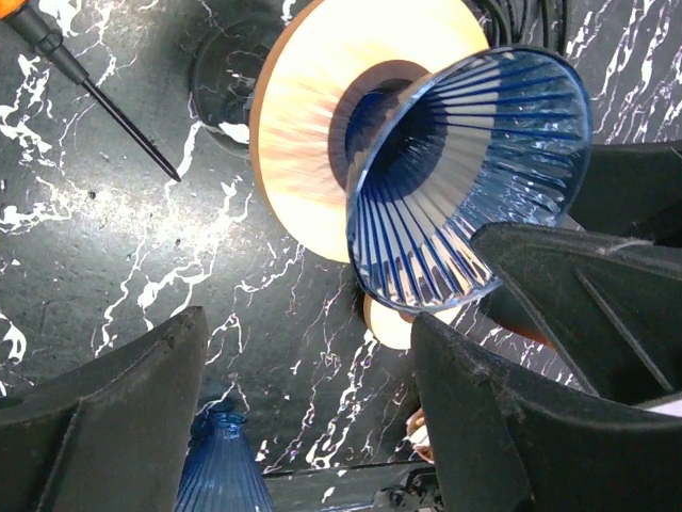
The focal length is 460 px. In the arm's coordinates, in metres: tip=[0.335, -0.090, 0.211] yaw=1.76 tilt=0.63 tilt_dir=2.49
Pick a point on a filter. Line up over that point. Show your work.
Filter: pixel (468, 143)
Going straight down, the gripper lands at: (171, 169)
Gap right in the image ≈ 0.089 m
Gap up in the image ≈ 0.041 m
Image right, in the arm's axes = (cos(yaw), sin(yaw)) = (cos(1.76), sin(1.76)) = (-0.188, 0.982)
Image up, in the arm's axes = (-sin(yaw), cos(yaw)) = (-0.982, -0.188)
Move = gap right × image right + gap up × image up = 0.089 × (-0.188, 0.982) + 0.041 × (-0.982, -0.188) = (-0.057, 0.080) m
Goal = tip + move = (0.335, -0.090) + (-0.057, 0.080) = (0.278, -0.010) m
Distance to move = √((-0.057)² + 0.080²) = 0.098 m
Lined up before the move (within 0.02 m)? 0.098 ≥ 0.02, so no
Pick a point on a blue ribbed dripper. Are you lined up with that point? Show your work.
Blue ribbed dripper: pixel (221, 485)
Going straight down, the gripper lands at: (171, 169)
Gap right in the image ≈ -0.005 m (measured in the arm's xy plane; from this camera angle, the point appears right of the landing spot)
Gap up in the image ≈ -0.250 m
Image right, in the arm's axes = (cos(yaw), sin(yaw)) = (cos(1.76), sin(1.76)) = (-0.188, 0.982)
Image up, in the arm's axes = (-sin(yaw), cos(yaw)) = (-0.982, -0.188)
Move = gap right × image right + gap up × image up = -0.005 × (-0.188, 0.982) + (-0.250) × (-0.982, -0.188) = (0.246, 0.042) m
Goal = tip + move = (0.335, -0.090) + (0.246, 0.042) = (0.581, -0.048) m
Distance to move = √(0.246² + 0.042²) = 0.250 m
Lined up (within 0.02 m)? 0.250 ≥ 0.02, so no
